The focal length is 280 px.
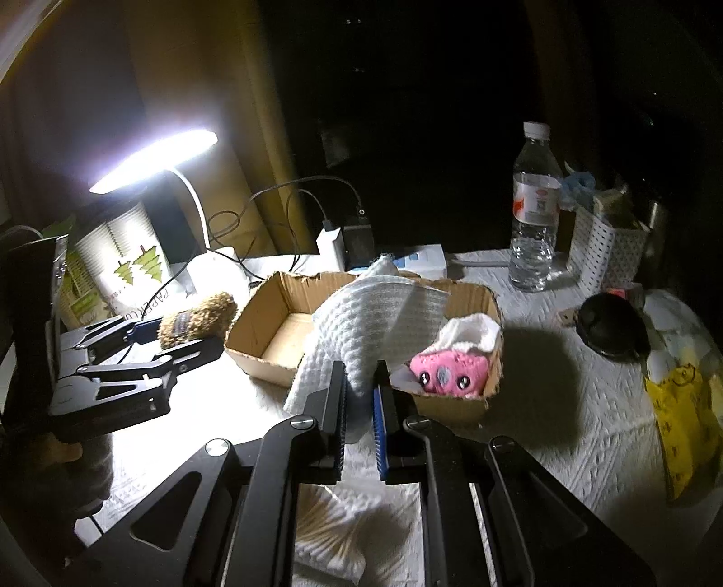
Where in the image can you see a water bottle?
(535, 216)

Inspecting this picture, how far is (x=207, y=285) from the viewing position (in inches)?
16.29

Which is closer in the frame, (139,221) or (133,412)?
(133,412)

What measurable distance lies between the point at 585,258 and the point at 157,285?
0.667 meters

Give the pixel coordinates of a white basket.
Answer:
(606, 249)

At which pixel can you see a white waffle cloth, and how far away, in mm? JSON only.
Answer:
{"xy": [374, 316], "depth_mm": 112}

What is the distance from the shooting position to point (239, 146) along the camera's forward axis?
0.475 metres

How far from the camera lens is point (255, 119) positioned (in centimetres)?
43.4

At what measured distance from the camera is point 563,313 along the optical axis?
0.280 metres

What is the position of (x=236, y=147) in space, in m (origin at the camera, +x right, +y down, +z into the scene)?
(-0.250, -0.302, 0.476)

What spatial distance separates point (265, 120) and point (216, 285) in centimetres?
32.3

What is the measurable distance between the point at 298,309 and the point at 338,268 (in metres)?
0.080

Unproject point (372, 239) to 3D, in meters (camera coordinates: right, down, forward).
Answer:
(0.020, -0.074, 0.371)

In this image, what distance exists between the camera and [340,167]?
566 mm

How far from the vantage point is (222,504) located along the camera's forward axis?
4.6 cm

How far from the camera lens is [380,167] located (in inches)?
22.12

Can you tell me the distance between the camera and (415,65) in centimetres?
44.3

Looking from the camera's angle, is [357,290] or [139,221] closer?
[357,290]

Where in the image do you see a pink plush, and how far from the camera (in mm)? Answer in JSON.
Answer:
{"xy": [447, 372], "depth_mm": 226}

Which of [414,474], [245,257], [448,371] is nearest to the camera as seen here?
[414,474]

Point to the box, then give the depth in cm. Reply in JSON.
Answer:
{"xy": [267, 311], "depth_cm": 33.3}

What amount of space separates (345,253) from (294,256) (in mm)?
132
